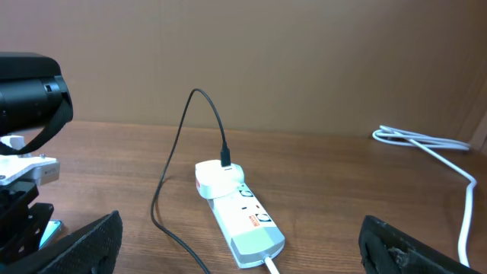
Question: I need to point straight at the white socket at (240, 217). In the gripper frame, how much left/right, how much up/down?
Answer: Move the gripper 0.002 m to the left and 0.160 m down.

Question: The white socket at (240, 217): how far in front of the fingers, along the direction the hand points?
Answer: 0.179 m in the pointing direction.

